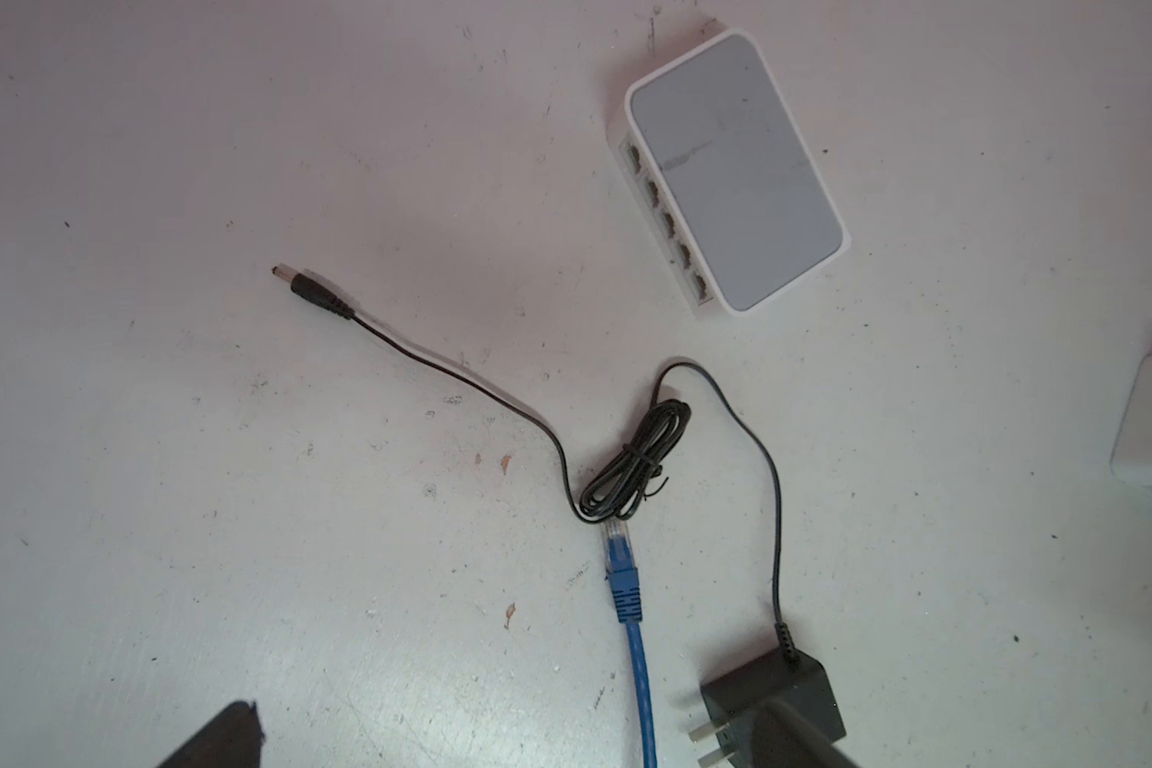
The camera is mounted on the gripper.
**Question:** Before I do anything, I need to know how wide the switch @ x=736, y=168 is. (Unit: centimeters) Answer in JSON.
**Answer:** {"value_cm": 7.3}

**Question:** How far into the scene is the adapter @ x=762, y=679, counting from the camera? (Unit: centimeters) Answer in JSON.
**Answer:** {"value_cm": 23.3}

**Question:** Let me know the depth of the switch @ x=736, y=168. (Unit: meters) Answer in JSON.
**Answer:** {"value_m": 0.220}

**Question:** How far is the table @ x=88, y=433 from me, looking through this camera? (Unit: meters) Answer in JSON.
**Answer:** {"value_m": 0.204}

